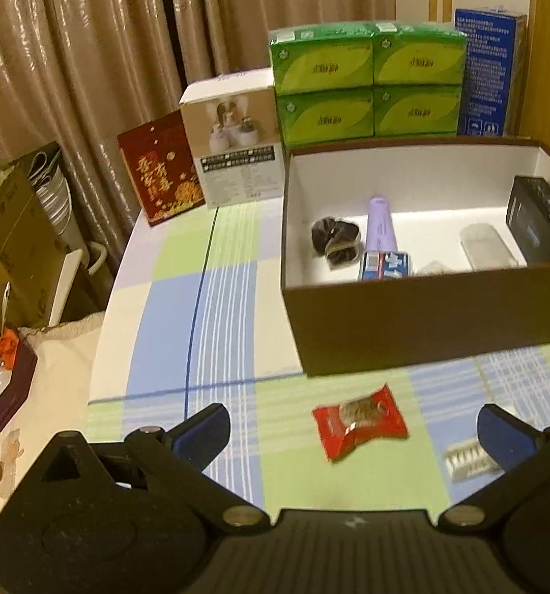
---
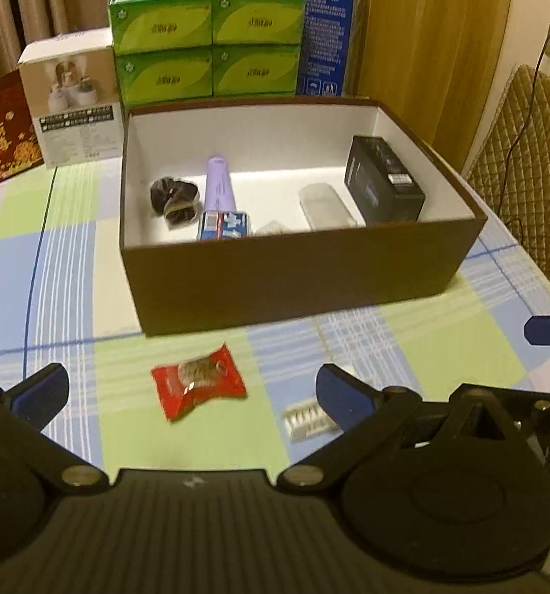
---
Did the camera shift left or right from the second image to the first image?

left

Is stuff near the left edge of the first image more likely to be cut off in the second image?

yes

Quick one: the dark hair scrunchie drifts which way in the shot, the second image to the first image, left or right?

right

